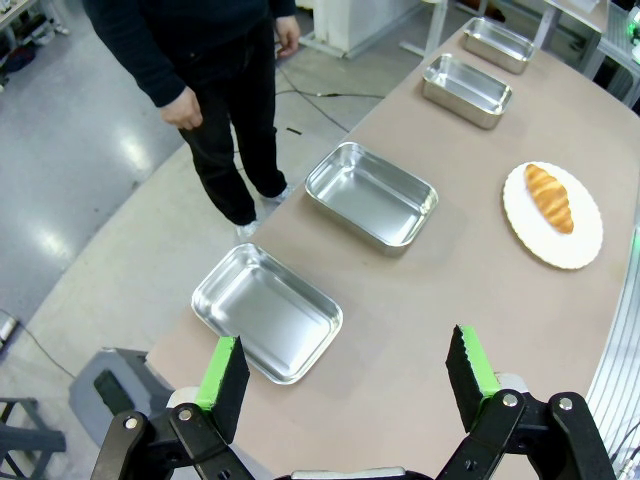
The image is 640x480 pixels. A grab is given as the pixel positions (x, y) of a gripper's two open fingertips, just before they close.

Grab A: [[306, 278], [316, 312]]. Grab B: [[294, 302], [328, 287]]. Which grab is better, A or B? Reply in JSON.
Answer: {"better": "B", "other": "slips"}

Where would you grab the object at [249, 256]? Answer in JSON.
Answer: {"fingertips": [[262, 283], [287, 254]]}

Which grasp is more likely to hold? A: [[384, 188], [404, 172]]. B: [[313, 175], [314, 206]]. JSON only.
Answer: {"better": "A", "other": "finger_hits_object"}

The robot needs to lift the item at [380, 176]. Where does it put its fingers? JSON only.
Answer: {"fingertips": [[333, 237], [351, 212]]}

